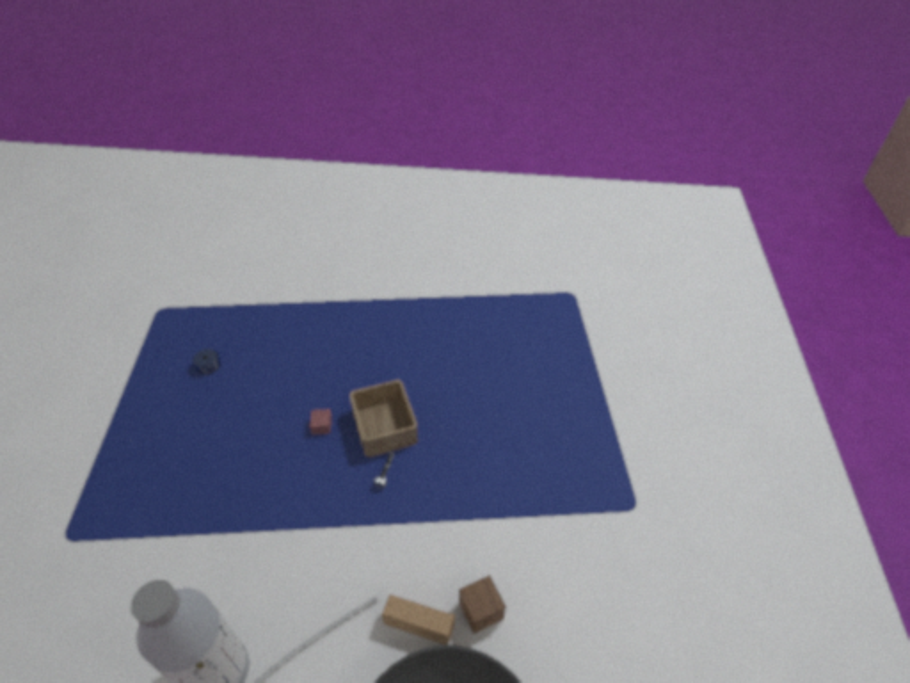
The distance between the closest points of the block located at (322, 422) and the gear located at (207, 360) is 16.1 centimeters.
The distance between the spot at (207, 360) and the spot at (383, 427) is 25.9 centimeters.
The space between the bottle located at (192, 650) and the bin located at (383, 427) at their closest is 22.8 centimeters.
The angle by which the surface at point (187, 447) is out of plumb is 90°.
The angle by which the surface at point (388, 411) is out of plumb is 90°.
